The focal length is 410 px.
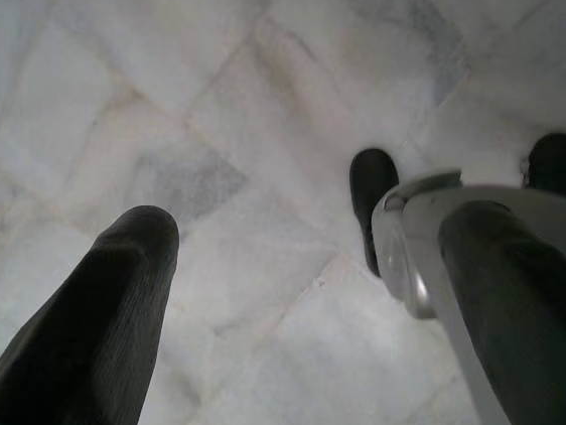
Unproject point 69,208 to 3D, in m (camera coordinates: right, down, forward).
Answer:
(-0.346, -0.006, 0.661)

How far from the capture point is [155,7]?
60.0cm

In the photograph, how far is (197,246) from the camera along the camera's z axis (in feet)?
2.114

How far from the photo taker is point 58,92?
2.069 ft

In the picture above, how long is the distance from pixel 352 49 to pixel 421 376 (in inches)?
19.73

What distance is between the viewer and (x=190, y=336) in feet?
2.205

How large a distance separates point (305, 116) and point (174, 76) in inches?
8.05

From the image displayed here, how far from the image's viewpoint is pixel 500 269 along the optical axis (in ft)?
0.253

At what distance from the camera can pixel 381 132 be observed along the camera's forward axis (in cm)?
58.5

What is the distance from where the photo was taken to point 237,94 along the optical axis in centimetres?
59.8

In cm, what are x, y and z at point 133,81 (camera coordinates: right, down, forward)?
(-22.6, -19.9, 61.3)

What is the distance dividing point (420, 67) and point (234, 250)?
37.9 centimetres

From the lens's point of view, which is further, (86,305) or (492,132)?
(492,132)

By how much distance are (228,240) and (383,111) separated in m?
0.299

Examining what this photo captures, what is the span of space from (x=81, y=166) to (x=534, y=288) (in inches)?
27.08

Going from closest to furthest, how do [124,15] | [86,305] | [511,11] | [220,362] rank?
[86,305]
[511,11]
[124,15]
[220,362]

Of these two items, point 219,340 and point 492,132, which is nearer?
point 492,132

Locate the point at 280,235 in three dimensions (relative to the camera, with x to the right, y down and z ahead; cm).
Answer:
(-0.4, 3.4, 62.6)

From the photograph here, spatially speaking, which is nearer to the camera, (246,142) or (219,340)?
(246,142)

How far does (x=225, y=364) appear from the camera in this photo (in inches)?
26.48

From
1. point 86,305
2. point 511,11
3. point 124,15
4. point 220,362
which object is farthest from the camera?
point 220,362

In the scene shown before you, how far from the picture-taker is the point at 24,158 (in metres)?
0.657

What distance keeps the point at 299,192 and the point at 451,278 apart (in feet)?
1.689
